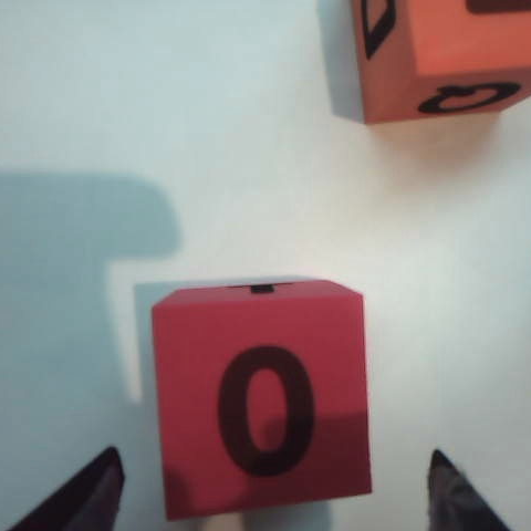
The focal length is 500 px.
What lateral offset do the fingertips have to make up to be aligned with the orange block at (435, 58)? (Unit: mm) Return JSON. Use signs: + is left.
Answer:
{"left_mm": -36}
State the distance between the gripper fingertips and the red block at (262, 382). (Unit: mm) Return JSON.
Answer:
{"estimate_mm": 28}
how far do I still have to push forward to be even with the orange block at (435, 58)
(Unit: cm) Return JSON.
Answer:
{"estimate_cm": 6.8}
